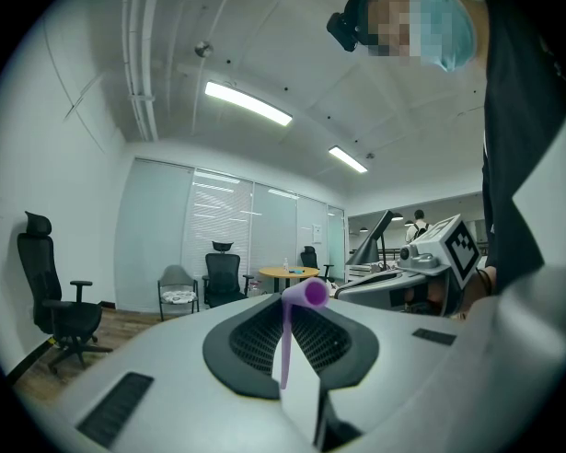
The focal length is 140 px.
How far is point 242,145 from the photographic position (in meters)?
2.609

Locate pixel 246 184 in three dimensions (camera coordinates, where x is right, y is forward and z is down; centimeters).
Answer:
(-71.3, 257.7, -81.3)

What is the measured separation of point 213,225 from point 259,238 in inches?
33.42

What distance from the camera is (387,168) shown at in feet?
10.770

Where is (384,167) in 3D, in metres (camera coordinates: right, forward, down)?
(2.970, 3.364, -1.745)

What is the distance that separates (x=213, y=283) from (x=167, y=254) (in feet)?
2.853

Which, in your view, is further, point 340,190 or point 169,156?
point 340,190

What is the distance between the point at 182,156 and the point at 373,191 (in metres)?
4.764

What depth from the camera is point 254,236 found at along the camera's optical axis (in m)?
2.535

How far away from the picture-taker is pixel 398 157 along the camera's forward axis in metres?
3.016

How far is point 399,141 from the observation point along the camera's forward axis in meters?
2.523

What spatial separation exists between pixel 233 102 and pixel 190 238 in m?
2.034

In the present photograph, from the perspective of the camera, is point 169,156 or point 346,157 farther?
point 346,157

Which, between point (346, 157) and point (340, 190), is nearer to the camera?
point (346, 157)

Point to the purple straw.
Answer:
(286, 348)

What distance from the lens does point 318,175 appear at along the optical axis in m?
3.802

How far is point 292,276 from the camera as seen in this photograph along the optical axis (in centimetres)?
180.6

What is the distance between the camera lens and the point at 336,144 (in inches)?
115.04
